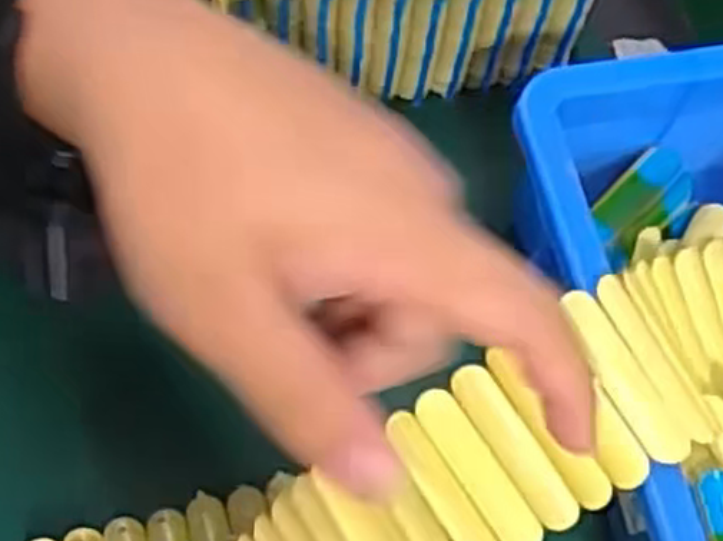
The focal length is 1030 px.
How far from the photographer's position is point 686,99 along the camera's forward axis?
0.415m

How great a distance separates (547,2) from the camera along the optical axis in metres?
0.438

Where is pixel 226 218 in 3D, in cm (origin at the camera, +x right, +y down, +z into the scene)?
(-3.2, -1.2, 24.4)

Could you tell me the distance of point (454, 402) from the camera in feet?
1.203

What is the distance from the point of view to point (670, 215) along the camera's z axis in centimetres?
43.8

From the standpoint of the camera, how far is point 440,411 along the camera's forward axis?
36.7 centimetres

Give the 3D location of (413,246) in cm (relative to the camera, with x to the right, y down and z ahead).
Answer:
(1.2, -0.6, 24.8)

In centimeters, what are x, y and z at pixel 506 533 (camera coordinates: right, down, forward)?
(4.9, 9.0, 35.6)

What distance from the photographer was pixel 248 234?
243 mm

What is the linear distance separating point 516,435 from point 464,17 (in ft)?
0.574

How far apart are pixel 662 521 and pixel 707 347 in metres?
0.107

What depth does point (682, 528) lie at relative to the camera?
330 millimetres

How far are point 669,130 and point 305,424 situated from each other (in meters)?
0.255

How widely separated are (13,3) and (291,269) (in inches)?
4.43

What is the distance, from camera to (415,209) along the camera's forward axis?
0.253 meters

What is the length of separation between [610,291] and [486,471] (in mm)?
75

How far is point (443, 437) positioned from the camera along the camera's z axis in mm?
366

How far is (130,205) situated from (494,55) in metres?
0.255
